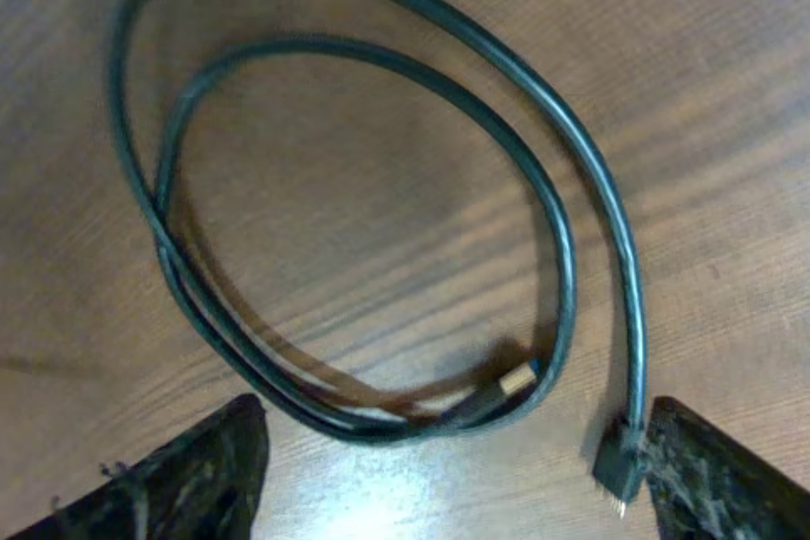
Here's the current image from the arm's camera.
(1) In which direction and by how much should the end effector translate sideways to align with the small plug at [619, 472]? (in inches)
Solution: Right 2.1 in.
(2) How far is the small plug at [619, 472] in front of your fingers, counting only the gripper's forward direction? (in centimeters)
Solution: 6.1 cm.
